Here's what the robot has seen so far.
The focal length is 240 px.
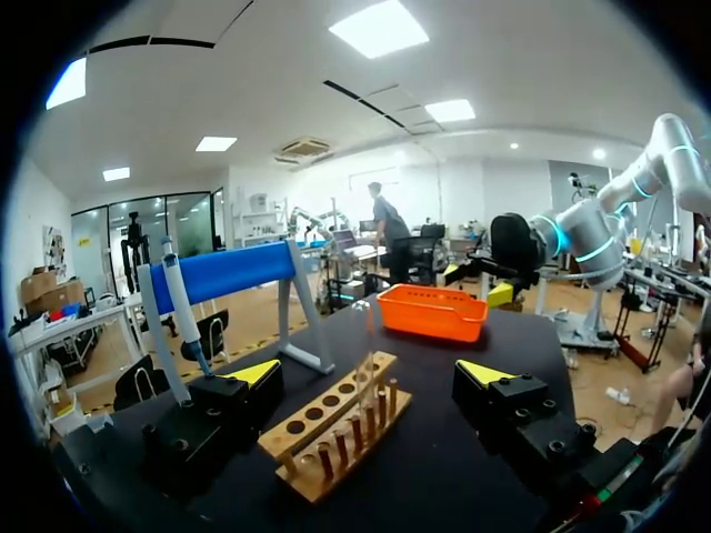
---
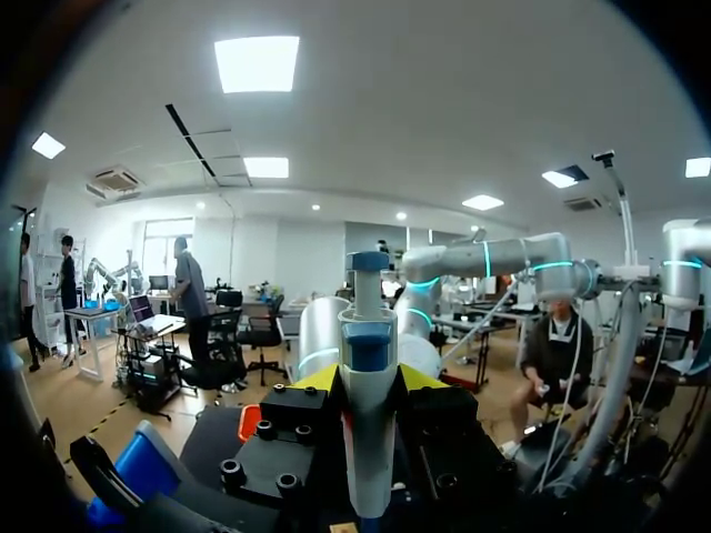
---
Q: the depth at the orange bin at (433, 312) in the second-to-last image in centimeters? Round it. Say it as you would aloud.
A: Fifty-six centimetres.
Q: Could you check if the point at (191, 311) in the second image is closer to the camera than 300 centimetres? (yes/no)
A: Yes.
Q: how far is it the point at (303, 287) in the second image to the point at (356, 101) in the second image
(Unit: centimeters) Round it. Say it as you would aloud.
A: Four hundred ten centimetres.
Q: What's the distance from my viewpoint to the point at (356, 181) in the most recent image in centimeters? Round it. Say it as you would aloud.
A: Three hundred forty-six centimetres.
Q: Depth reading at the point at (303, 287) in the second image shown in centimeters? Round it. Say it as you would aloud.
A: Five hundred ten centimetres.
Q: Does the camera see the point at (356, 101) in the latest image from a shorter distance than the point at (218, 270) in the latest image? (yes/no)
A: Yes.
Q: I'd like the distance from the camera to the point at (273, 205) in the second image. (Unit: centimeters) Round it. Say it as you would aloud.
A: Four hundred thirteen centimetres.
